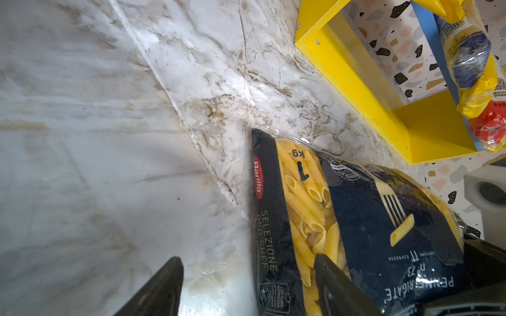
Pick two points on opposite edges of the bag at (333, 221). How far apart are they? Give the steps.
Real size ≈ 20.2 cm
Endpoints: (255, 222), (455, 221)
Apparent size = √((455 − 255)² + (222 − 221)²) = 200 px
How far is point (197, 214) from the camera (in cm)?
15.6
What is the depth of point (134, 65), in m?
0.149
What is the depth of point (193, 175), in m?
0.161
